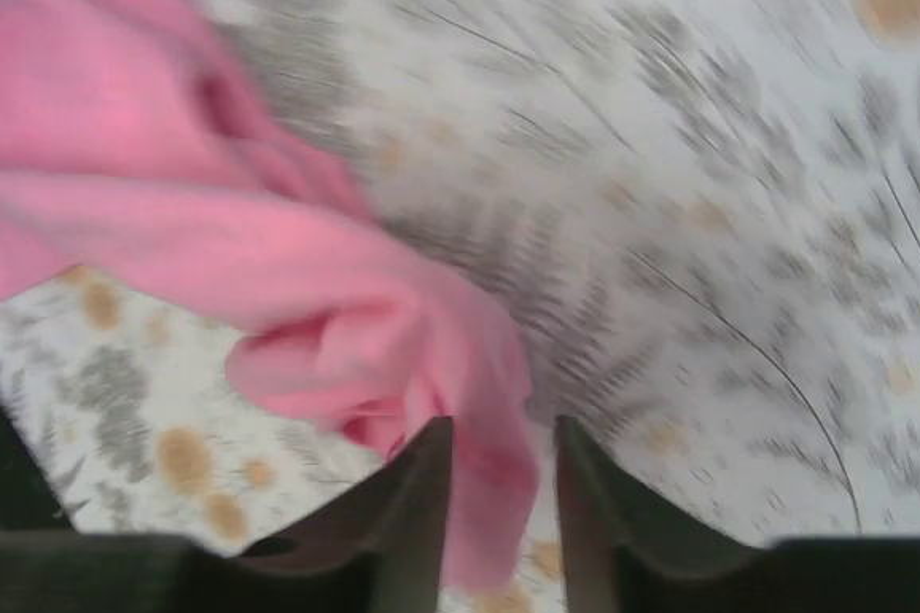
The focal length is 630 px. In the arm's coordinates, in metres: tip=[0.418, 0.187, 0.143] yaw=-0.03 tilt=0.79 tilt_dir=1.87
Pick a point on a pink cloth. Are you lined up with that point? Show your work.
Pink cloth: pixel (156, 118)
Spot straight below the gripper: (598, 357)
Gap right in the image ~ -0.208 m
Gap up in the image ~ 0.108 m
Image right, in the arm's axes = (cos(yaw), sin(yaw)) = (cos(-0.03), sin(-0.03)) = (1.000, -0.030)
Image up, in the arm's axes = (-sin(yaw), cos(yaw)) = (0.030, 1.000)
Move = gap right * image right + gap up * image up = -0.208 * (1.000, -0.030) + 0.108 * (0.030, 1.000) = (-0.205, 0.114) m
Target = tip + move = (0.418, 0.187) + (-0.205, 0.114) = (0.213, 0.301) m
Distance to move = sqrt((-0.205)**2 + 0.114**2) = 0.235 m
Lined up (within 0.02 m)? 0.235 >= 0.02, so no
